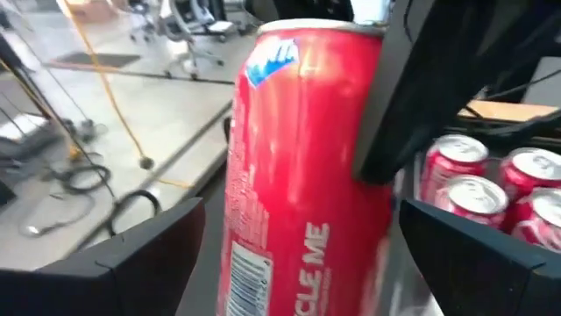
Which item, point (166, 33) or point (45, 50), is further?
point (45, 50)

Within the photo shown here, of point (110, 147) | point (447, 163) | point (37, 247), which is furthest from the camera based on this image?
point (110, 147)

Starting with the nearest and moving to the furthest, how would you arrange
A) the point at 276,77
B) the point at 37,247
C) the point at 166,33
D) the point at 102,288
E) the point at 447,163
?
the point at 102,288 → the point at 276,77 → the point at 447,163 → the point at 37,247 → the point at 166,33

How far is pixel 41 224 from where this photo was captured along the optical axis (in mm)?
1642

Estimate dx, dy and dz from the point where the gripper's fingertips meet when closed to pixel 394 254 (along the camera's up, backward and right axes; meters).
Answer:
(-0.110, -0.278, 0.143)

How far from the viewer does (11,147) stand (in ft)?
6.818

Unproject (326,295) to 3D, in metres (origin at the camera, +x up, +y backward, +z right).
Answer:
(-0.041, -0.087, 0.014)

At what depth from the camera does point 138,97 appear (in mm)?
2799

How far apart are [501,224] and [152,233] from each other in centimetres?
33.8

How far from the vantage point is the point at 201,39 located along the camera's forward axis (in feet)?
12.287

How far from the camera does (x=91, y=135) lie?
2348 mm

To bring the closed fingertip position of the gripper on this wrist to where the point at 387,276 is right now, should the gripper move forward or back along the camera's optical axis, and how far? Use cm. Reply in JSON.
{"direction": "forward", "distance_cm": 25.8}

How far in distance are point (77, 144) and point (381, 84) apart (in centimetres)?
266.6

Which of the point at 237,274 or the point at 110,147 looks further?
the point at 110,147

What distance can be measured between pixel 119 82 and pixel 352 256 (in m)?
3.707

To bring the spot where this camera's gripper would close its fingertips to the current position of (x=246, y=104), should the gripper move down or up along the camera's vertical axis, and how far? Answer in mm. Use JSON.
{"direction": "up", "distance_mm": 37}

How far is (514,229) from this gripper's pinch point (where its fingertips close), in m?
0.298

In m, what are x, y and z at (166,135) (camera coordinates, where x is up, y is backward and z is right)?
(0.195, -2.212, -0.910)

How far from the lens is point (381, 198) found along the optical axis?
0.086 m

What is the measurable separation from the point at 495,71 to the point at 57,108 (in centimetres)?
348.5

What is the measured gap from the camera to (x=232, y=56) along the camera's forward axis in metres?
3.355

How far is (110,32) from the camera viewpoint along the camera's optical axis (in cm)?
470.9

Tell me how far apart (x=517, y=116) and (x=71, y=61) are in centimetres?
481.8

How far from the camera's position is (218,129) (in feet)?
7.200

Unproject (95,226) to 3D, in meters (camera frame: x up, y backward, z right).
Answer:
(-0.368, -1.584, -1.057)

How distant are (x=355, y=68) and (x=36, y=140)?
9.411ft

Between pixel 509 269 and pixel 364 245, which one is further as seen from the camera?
pixel 364 245
